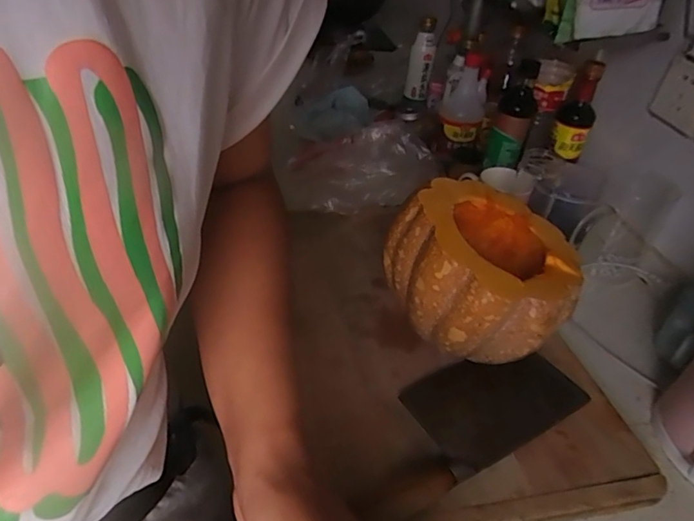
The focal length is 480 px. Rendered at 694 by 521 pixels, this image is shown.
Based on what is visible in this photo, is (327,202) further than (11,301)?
Yes

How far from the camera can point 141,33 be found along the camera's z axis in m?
0.166

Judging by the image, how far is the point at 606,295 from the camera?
0.723m

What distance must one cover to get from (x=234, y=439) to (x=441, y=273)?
241 mm

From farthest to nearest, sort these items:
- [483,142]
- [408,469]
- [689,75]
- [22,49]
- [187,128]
[483,142], [689,75], [408,469], [187,128], [22,49]

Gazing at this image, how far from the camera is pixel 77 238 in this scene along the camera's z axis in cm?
16.0

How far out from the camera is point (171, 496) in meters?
0.333

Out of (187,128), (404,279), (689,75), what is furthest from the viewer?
(689,75)

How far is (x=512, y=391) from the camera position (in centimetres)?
53.4

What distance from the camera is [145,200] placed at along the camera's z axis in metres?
0.177

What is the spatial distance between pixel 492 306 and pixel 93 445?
32.9cm

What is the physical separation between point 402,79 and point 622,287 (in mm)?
700

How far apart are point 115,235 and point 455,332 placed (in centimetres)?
34.9

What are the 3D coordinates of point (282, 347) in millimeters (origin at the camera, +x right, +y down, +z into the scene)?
(-42, 56, 313)

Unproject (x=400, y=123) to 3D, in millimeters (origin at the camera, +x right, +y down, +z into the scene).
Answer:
(92, -236, 835)

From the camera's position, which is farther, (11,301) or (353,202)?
(353,202)

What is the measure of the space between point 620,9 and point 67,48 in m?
0.766

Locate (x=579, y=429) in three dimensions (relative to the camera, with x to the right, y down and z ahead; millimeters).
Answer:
(238, 172, 495)

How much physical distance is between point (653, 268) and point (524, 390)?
312 mm

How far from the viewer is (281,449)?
273mm

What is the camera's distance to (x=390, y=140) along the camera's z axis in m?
0.836

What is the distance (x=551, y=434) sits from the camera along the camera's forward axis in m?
0.489

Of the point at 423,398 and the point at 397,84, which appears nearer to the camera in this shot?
the point at 423,398
